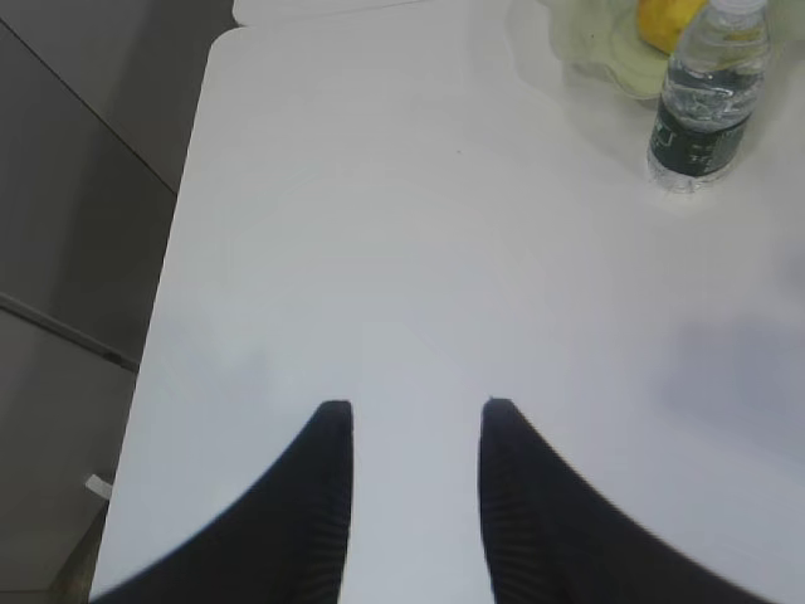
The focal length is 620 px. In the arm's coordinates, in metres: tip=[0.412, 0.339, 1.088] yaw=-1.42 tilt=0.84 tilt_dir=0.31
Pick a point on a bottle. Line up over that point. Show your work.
Bottle: at (720, 59)
Spot straight below the gripper: (496, 546)
Gap right in the picture ≈ 0.156 m
Gap up in the picture ≈ 0.263 m
Picture right, in the arm's axes = (cos(yaw), sin(yaw)) = (cos(-1.42), sin(-1.42)) = (0.150, -0.989)
Picture up, in the arm's axes = (-sin(yaw), cos(yaw)) = (0.989, 0.150)
Move = gap right * picture right + gap up * picture up = 0.156 * (0.150, -0.989) + 0.263 * (0.989, 0.150) = (0.284, -0.115) m
New position = tip + move = (0.412, 0.339) + (0.284, -0.115) = (0.696, 0.224) m
Length of the move = sqrt(0.284^2 + (-0.115)^2) = 0.306 m
Lined up before moving (within 0.02 m)? 0.306 >= 0.02, so no
